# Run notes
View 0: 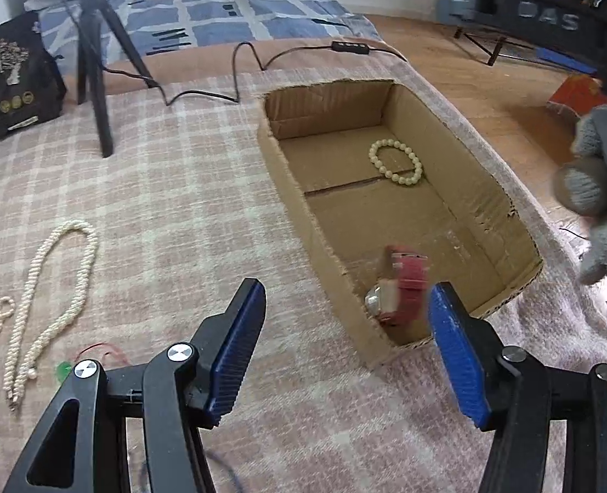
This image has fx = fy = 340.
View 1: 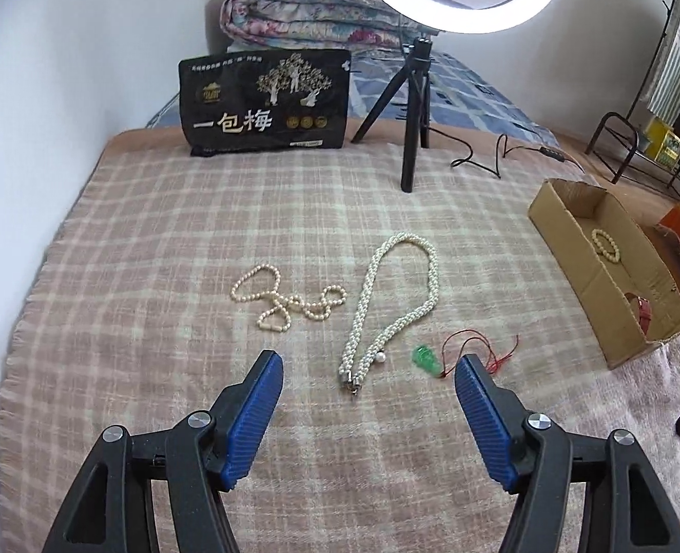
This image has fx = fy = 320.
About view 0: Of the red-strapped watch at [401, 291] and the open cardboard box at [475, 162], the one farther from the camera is the open cardboard box.
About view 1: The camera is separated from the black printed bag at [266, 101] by 37.0 cm.
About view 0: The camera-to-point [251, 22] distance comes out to 56.4 cm.
